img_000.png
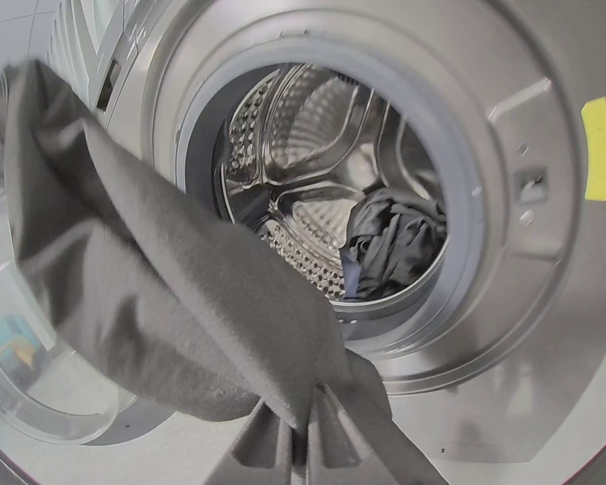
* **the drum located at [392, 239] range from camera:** 0.320 m.
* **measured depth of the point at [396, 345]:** 0.212 m.
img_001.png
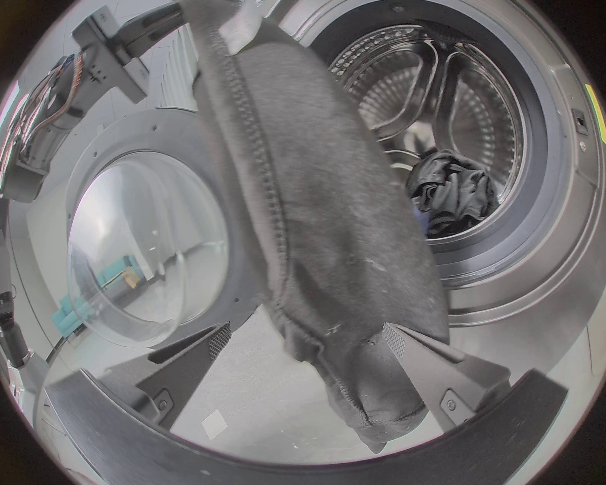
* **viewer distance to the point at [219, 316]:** 0.258 m.
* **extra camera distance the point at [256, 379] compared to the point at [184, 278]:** 0.157 m.
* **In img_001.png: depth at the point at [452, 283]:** 0.140 m.
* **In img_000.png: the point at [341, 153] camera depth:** 0.431 m.
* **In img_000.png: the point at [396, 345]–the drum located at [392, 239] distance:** 0.155 m.
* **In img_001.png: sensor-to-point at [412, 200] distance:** 0.285 m.
